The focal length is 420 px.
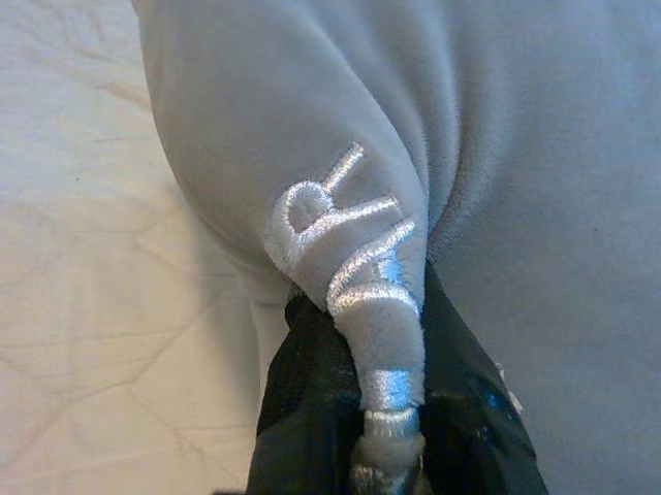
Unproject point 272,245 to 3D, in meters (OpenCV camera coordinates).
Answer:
(-0.011, -0.001, 0.079)

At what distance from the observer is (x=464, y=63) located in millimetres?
104

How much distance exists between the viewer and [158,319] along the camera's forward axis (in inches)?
10.79

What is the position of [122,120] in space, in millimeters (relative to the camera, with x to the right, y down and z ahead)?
(-220, -138, 443)

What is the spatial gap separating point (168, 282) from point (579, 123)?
266mm

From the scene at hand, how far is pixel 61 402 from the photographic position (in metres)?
0.23

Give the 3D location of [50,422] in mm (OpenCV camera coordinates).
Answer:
(-147, 90, 222)

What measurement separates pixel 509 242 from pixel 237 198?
67 millimetres

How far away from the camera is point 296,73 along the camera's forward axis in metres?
0.09

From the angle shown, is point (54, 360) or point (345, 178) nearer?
point (345, 178)

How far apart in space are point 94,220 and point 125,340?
0.403 feet

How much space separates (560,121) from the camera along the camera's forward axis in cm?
10.6

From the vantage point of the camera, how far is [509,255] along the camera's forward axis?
105mm

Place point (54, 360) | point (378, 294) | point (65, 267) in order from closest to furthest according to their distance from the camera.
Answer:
1. point (378, 294)
2. point (54, 360)
3. point (65, 267)

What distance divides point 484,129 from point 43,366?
10.39 inches

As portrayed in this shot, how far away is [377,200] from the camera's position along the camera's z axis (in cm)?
7.0

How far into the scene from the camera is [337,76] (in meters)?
0.09

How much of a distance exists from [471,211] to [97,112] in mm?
465

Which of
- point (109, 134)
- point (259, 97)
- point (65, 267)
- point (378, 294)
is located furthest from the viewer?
point (109, 134)

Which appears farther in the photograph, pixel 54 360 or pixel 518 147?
pixel 54 360

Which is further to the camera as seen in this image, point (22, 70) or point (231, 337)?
point (22, 70)

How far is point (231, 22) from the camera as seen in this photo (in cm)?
9.9

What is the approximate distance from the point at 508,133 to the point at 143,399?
0.23m
